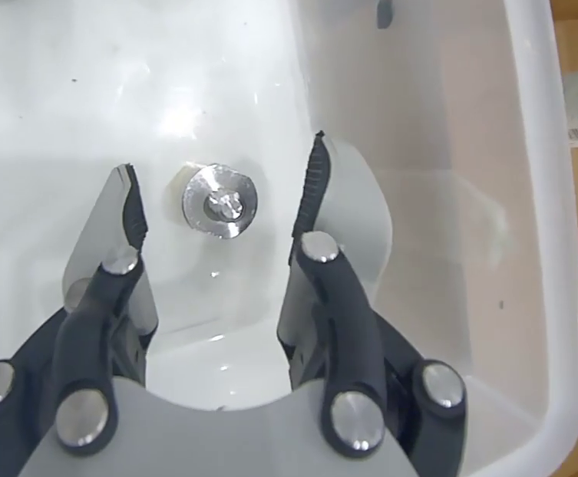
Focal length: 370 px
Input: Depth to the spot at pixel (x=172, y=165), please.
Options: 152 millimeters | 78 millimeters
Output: 152 millimeters
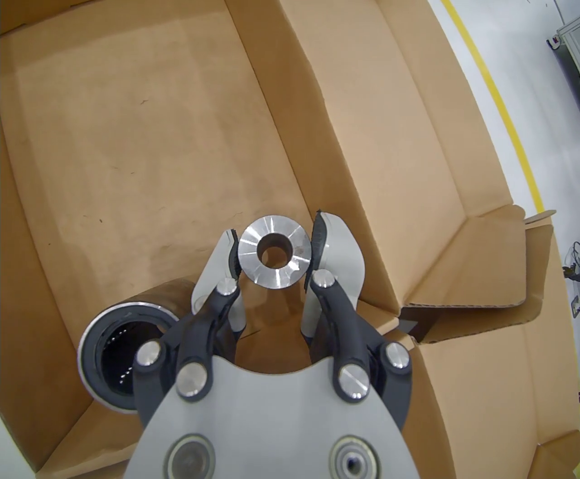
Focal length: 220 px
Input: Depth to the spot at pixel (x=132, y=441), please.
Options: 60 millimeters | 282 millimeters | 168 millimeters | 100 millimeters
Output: 100 millimeters
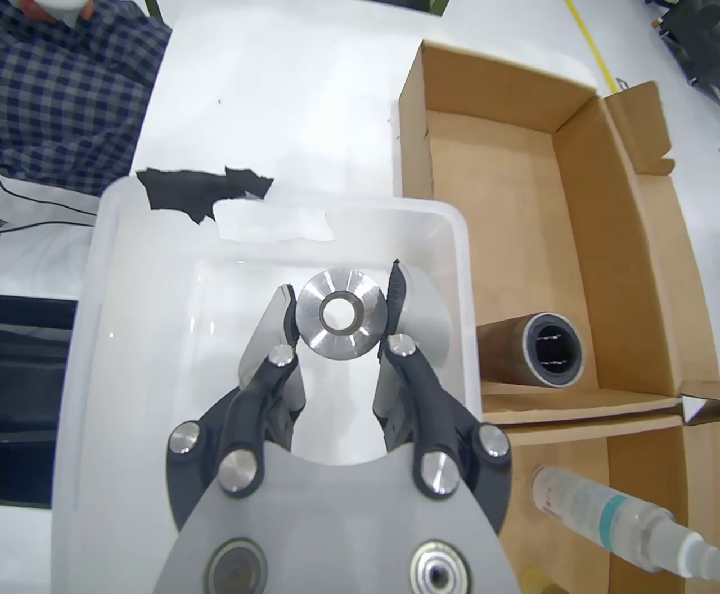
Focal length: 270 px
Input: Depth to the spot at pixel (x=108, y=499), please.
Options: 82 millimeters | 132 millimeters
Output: 132 millimeters
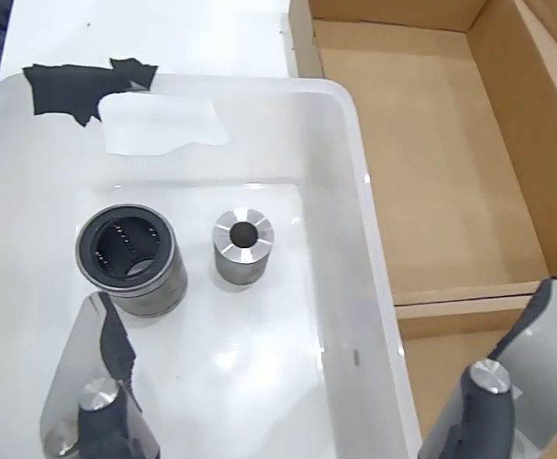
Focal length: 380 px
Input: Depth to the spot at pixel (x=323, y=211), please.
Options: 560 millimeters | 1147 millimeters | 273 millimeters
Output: 273 millimeters
